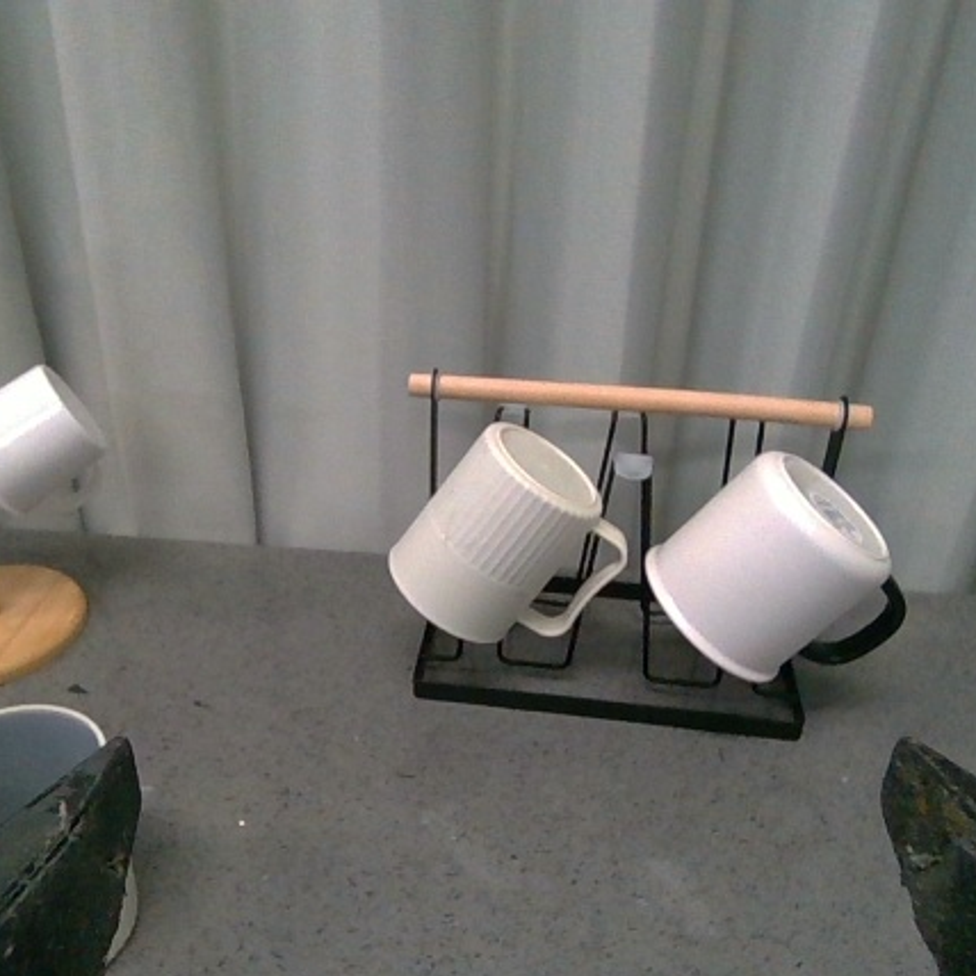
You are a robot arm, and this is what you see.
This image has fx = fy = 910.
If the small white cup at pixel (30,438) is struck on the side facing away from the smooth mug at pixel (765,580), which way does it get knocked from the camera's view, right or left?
right
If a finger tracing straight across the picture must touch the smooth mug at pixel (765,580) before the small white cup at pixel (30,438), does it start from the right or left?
right
